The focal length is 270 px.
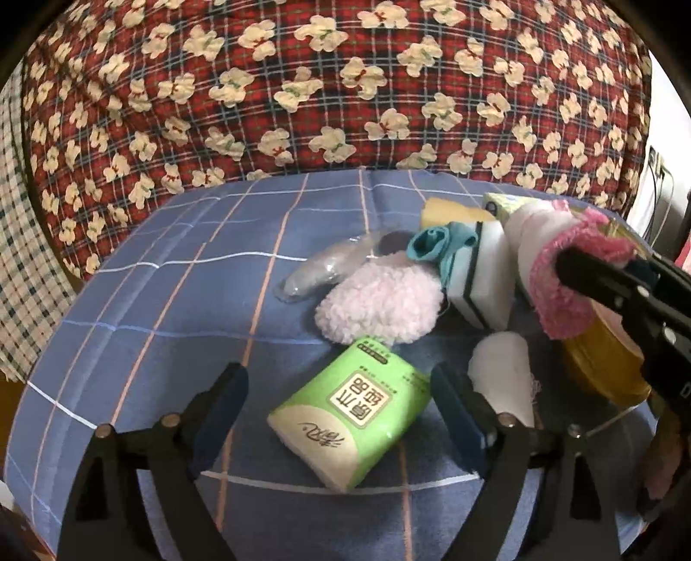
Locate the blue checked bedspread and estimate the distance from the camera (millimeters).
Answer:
(173, 302), 195 millimeters

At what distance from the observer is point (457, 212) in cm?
18.2

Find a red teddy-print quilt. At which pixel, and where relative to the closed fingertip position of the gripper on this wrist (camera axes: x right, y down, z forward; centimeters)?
(345, 86), offset (1.2, -35.6, 18.3)

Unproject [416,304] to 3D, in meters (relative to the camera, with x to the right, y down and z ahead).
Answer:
(0.038, 0.004, 0.125)

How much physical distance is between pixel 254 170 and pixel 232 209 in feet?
0.475

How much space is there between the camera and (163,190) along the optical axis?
441 millimetres

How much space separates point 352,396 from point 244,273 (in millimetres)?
152

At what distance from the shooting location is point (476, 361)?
0.428ft

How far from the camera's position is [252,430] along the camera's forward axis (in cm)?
12.1

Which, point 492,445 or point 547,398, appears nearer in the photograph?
point 492,445

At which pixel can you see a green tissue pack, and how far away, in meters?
(355, 419), 0.102 meters

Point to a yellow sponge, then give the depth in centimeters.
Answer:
(449,214), 18.1 centimeters

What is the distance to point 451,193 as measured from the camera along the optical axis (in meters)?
0.361

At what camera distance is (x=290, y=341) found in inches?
6.52

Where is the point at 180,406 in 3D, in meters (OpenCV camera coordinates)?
(-0.094, 0.067, 0.128)

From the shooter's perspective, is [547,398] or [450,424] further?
[547,398]

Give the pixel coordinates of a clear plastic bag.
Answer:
(328, 266)

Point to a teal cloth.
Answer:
(435,243)

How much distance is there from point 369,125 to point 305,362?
0.386m

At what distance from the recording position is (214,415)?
0.075 meters

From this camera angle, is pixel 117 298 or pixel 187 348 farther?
pixel 117 298

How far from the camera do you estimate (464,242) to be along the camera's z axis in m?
0.133

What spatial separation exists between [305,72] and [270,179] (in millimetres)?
196
